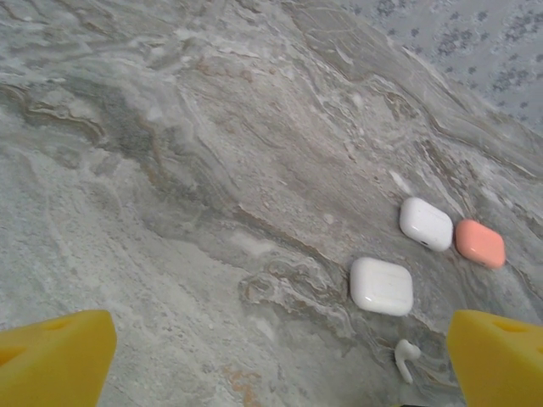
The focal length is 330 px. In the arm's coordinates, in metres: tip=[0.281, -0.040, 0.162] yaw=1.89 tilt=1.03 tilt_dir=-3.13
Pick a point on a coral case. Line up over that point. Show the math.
Coral case: at (481, 242)
Where the gripper would land: (172, 357)
Error right in the image ≈ 0.295 m
Error up in the image ≈ 0.117 m
Image right, in the arm's axes = (cos(yaw), sin(yaw)) = (cos(1.89), sin(1.89)) = (-0.314, 0.949)
Image up, in the arm's axes = (-sin(yaw), cos(yaw)) = (-0.949, -0.314)
Move = error right × image right + error up × image up = 0.295 × (-0.314, 0.949) + 0.117 × (-0.949, -0.314) = (-0.204, 0.243) m
Target = tip + move = (0.281, -0.040) + (-0.204, 0.243) = (0.077, 0.203) m
Distance to move = √((-0.204)² + 0.243²) = 0.317 m
Already lined up (within 0.02 m)? 0.317 ≥ 0.02, so no
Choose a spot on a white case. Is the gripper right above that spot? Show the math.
White case: at (382, 286)
Where the gripper would land: (172, 357)
Error right in the image ≈ 0.156 m
Error up in the image ≈ 0.058 m
Image right, in the arm's axes = (cos(yaw), sin(yaw)) = (cos(1.89), sin(1.89)) = (-0.314, 0.949)
Image up, in the arm's axes = (-sin(yaw), cos(yaw)) = (-0.949, -0.314)
Move = error right × image right + error up × image up = 0.156 × (-0.314, 0.949) + 0.058 × (-0.949, -0.314) = (-0.104, 0.130) m
Target = tip + move = (0.281, -0.040) + (-0.104, 0.130) = (0.177, 0.090) m
Distance to move = √((-0.104)² + 0.130²) = 0.166 m
Lined up (within 0.02 m)? 0.166 ≥ 0.02, so no
